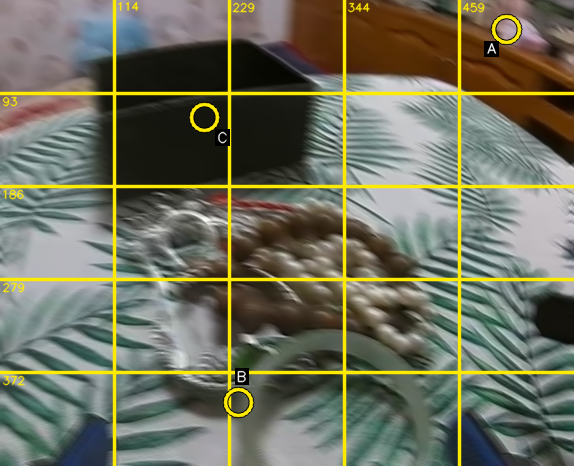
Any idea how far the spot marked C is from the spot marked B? 0.149 m
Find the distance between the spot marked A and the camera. 1.190 m
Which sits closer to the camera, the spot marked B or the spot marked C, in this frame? the spot marked B
